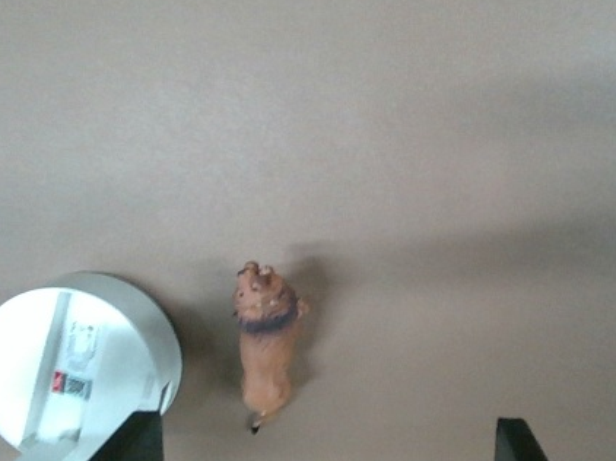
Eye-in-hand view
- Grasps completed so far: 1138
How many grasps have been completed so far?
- 1138 grasps
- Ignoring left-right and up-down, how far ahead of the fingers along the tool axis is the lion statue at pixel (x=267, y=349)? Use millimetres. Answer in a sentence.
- To be level with the lion statue at pixel (x=267, y=349), the gripper must still advance 138 mm.
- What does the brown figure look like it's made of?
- It looks like it's made of molded plastic or rubber.
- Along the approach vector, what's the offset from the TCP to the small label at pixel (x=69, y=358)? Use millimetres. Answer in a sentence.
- The approach-axis offset between the TCP and the small label at pixel (x=69, y=358) is 175 mm.
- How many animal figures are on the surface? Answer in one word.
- One
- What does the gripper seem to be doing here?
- It seems to be hovering over a tabletop, perhaps about to pick something up.
